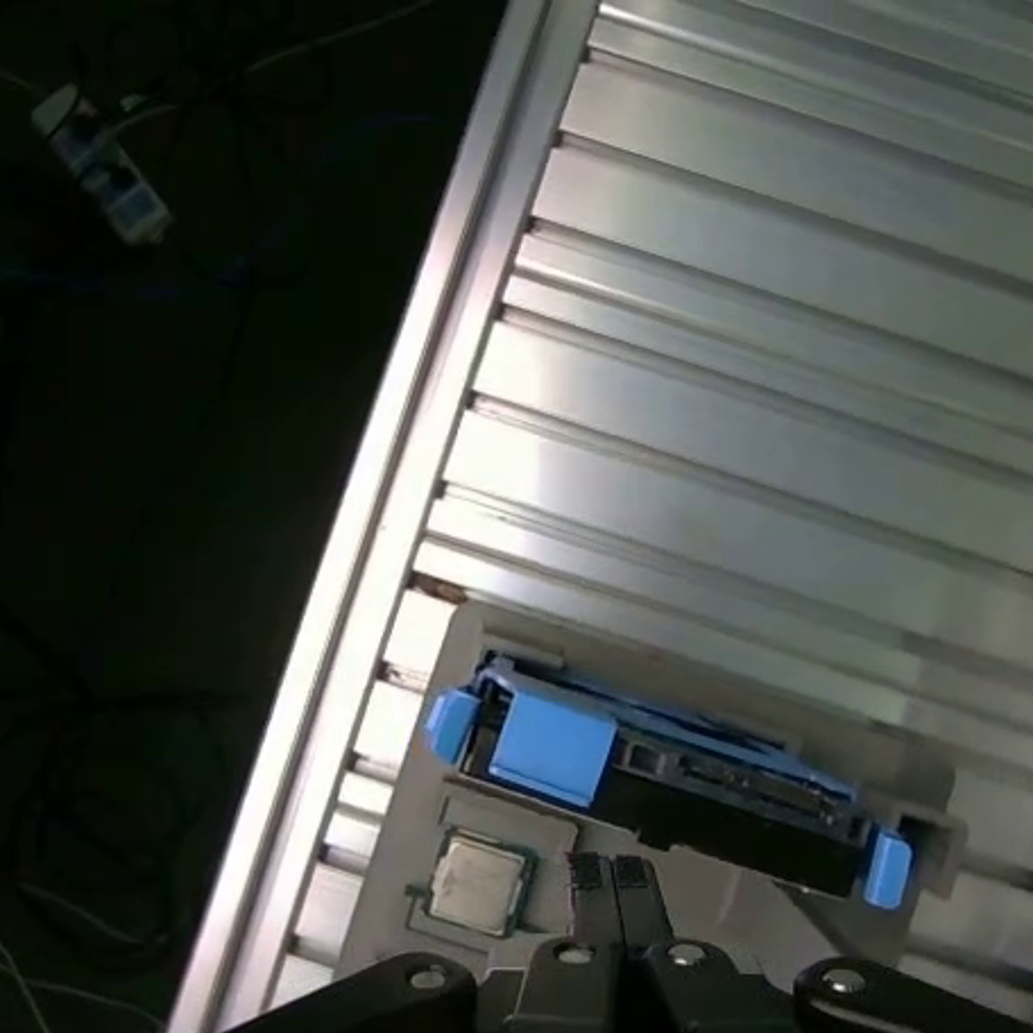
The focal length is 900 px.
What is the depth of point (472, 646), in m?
0.37
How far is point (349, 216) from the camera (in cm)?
122.5
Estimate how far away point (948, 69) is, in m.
0.39
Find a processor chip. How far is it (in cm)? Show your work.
Location: (481, 877)
Endpoints: (433, 870), (522, 898)
Span in pixels = √((522 − 433)² + (898 − 870)²) = 93 px
Physical span ≈ 3.7 cm
Depth = focal length × physical span / span in pixels = 900 × 3.7 / 93 = 35.8 cm
